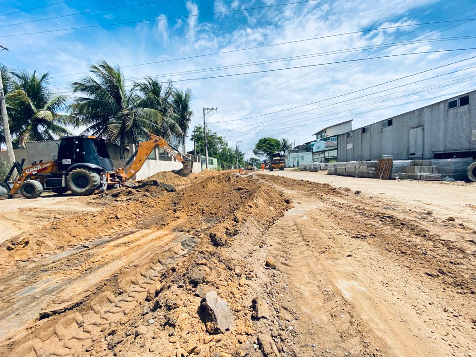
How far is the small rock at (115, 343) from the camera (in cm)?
222.7
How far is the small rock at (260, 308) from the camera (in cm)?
258.0
